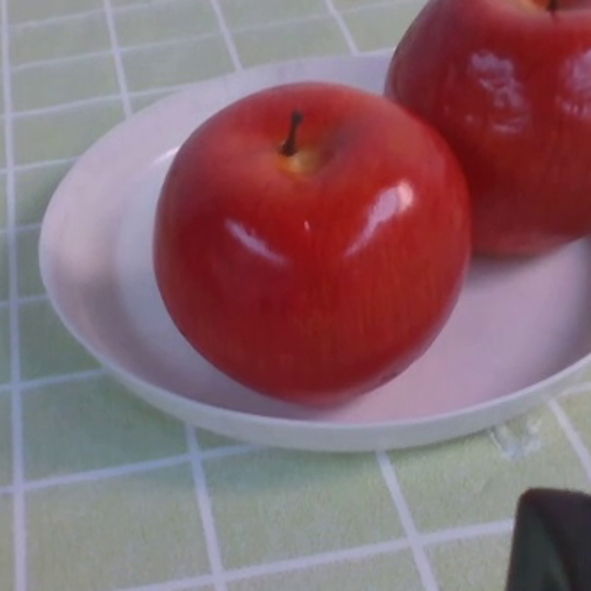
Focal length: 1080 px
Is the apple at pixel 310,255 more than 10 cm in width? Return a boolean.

False

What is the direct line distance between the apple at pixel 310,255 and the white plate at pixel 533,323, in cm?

9.8 cm

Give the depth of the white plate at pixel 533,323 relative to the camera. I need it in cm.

31.0 cm

